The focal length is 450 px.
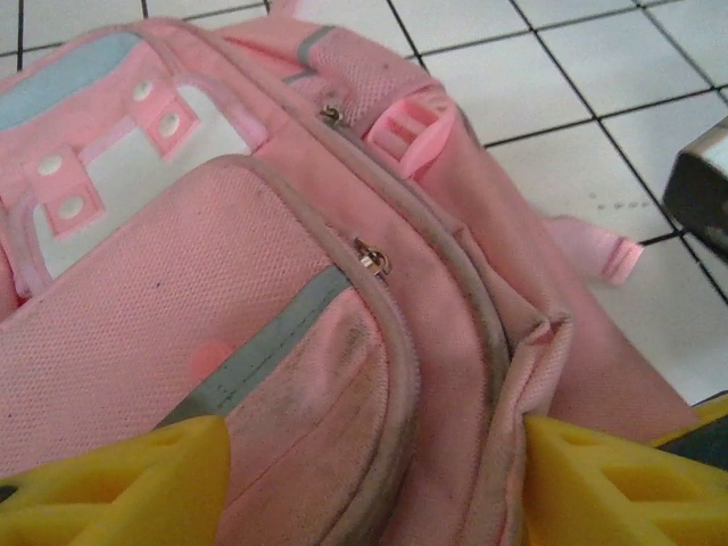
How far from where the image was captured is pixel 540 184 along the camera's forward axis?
0.970 ft

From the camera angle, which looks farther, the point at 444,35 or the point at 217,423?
the point at 444,35

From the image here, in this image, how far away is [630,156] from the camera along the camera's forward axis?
1.004 feet

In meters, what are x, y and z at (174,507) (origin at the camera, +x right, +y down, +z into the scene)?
(-0.028, 0.035, 0.068)

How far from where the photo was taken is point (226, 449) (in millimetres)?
92

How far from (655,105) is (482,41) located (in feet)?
0.450

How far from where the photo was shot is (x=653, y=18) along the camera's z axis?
1.206 ft

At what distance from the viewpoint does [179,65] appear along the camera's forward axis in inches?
9.26

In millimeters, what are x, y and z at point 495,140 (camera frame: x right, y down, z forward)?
(93, -94, 312)

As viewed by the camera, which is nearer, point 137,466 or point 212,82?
point 137,466

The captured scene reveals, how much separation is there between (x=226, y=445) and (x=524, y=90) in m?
0.332

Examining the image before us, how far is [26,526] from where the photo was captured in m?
0.058

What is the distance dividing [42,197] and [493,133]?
10.69 inches

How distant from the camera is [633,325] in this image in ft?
0.830

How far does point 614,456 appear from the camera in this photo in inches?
2.87

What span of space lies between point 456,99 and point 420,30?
0.264ft

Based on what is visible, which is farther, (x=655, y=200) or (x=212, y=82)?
(x=655, y=200)

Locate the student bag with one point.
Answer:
(286, 262)
